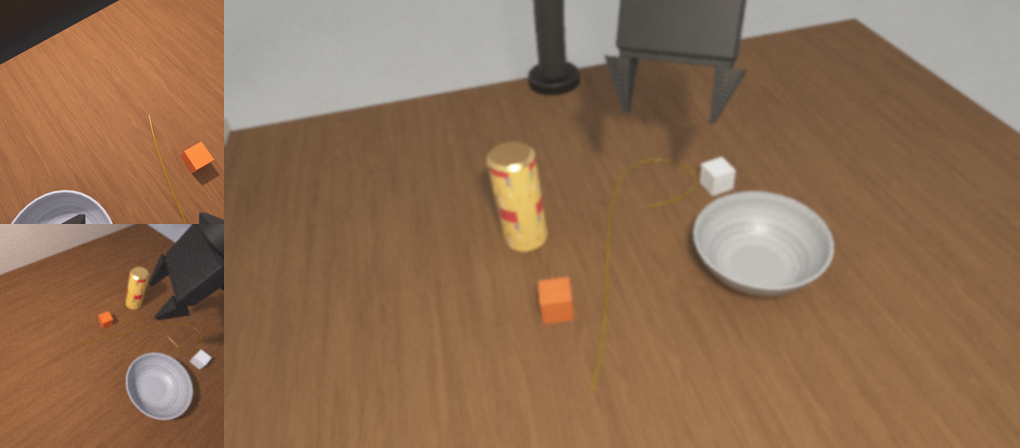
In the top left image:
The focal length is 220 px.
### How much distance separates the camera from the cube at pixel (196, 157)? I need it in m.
0.345 m

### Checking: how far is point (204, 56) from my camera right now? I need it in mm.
464 mm

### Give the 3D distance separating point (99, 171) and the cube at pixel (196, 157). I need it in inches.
6.3 in

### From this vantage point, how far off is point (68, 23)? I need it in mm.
577 mm

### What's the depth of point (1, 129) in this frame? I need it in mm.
436 mm

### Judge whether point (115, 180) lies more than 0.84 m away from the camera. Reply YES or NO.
NO

